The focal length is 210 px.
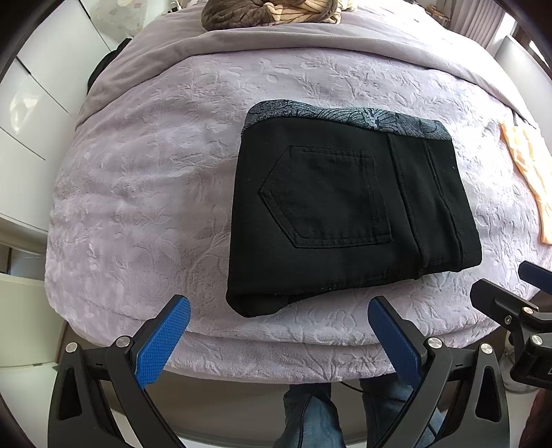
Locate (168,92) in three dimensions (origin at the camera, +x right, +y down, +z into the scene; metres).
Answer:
(-0.204, -0.270, 0.299)

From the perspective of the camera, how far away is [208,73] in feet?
0.990

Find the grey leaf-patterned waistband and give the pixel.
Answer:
(345, 114)

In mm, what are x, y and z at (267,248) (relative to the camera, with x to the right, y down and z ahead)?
(-7, 11, 164)

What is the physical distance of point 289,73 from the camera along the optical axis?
0.294 m

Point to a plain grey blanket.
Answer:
(311, 41)

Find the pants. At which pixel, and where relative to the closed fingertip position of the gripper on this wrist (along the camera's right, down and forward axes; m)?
[347,209], offset (0.062, -0.056, 0.047)

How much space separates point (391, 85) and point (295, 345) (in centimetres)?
44.0

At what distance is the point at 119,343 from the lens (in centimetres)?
6.1

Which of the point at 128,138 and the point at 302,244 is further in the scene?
the point at 128,138

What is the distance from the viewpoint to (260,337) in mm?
188

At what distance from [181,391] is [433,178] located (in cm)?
98.2

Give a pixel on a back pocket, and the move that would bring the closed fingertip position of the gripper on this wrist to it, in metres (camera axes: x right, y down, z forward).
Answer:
(328, 196), offset (0.045, -0.067, 0.047)

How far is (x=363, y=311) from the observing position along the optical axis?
192 millimetres

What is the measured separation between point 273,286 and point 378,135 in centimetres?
18.9

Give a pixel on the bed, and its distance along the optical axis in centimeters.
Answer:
(144, 192), 25.7 centimeters

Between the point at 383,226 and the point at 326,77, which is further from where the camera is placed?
the point at 326,77

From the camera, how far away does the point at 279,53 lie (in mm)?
313

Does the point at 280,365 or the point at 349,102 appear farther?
the point at 349,102

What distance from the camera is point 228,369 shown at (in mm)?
190

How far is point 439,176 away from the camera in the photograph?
0.181 meters

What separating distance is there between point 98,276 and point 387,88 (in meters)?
0.569
